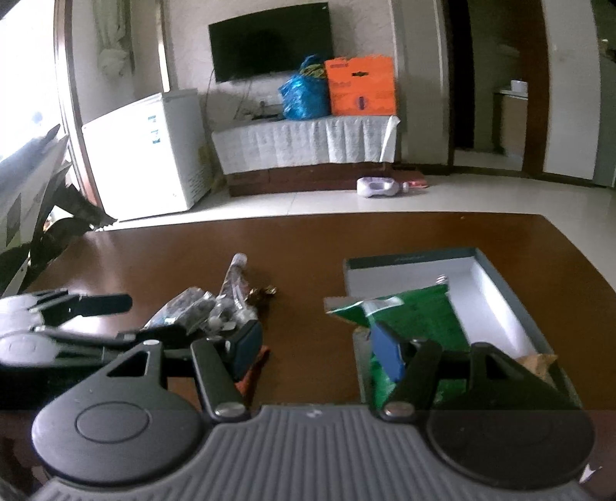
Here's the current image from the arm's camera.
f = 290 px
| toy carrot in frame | 0 |
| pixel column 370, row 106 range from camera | 158cm |
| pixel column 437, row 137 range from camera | 195cm |
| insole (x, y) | no insole in this image |
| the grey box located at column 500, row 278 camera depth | 26cm |
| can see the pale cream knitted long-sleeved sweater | 0 |
